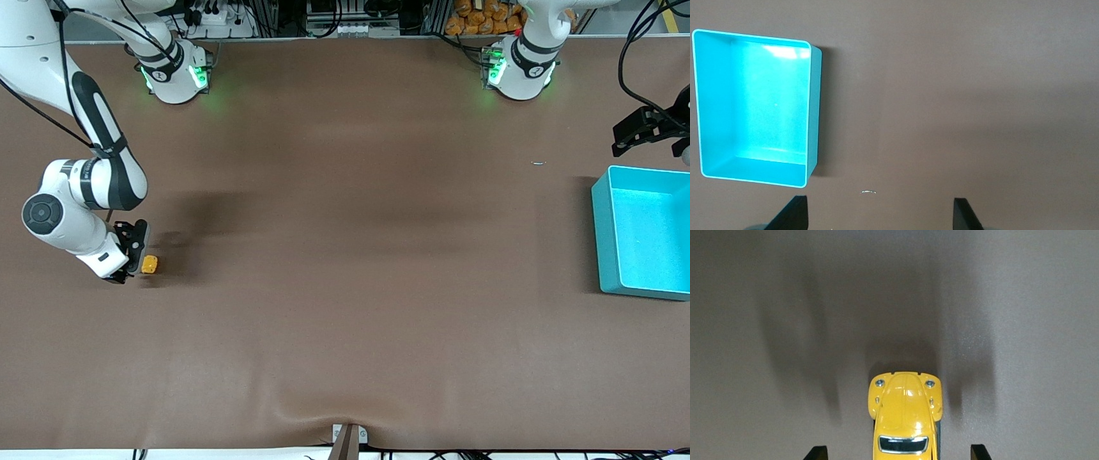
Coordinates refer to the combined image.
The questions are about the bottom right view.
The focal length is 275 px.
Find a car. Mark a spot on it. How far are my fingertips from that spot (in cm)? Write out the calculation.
Where the fingertips would meet: pixel (900, 450), depth ~ 16.4 cm
Car: pixel (904, 449), depth ~ 14.5 cm
Ahead = object depth - fingertip depth = 14.5 - 16.4 = -1.9 cm
Right of the fingertips ~ 0.3 cm
Down from the fingertips ~ -0.8 cm
Straight-line distance = sqrt(ahead**2 + right**2 + down**2) = sqrt((-1.9)**2 + 0.3**2 + (-0.8)**2) = 2.1 cm
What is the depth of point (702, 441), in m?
0.20
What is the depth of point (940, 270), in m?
0.17
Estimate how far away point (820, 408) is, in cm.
19.1
